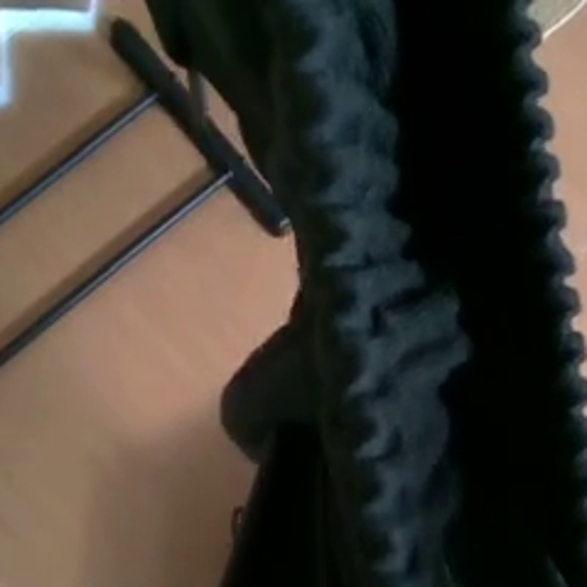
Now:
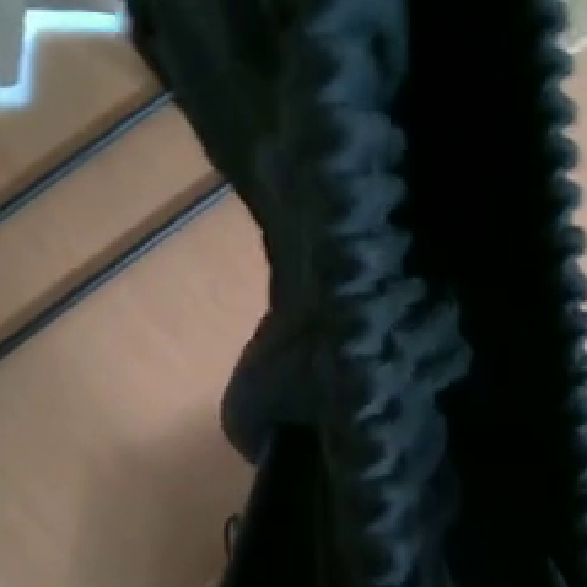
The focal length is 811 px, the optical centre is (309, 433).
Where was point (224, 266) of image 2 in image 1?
[216, 265]
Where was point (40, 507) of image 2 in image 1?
[46, 511]
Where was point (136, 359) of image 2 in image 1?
[133, 360]
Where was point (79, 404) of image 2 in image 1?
[79, 407]
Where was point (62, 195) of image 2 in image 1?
[51, 201]
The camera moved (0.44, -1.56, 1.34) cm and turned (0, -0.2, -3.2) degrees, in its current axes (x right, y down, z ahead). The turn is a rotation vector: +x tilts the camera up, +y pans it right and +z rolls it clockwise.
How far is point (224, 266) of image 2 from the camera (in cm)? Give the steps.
In image 1: (216, 265)
Lens distortion: small
With the camera's turn undone = (216, 265) rotated by (0, 0.2, 3.2) degrees = (228, 260)
Shift in y = 260 − 266 = -6 px, too small to triangulate
Estimated depth ≈ 122.7 cm
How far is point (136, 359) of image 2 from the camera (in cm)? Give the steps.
In image 1: (133, 360)
Lens distortion: small
With the camera's turn undone = (133, 360) rotated by (0, 0.2, 3.2) degrees = (140, 350)
Shift in y = 350 − 359 = -9 px, too small to triangulate
Estimated depth ≈ 121.4 cm
